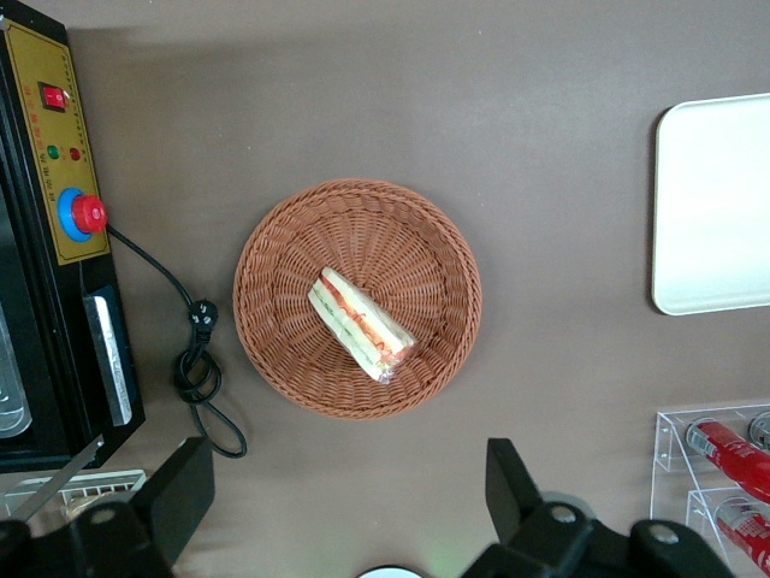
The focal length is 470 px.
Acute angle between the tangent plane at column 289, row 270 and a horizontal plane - 3 degrees
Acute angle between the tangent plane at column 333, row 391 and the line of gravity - 33 degrees
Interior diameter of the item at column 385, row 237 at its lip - 27.2 centimeters
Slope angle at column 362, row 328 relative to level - 44 degrees
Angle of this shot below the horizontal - 77 degrees
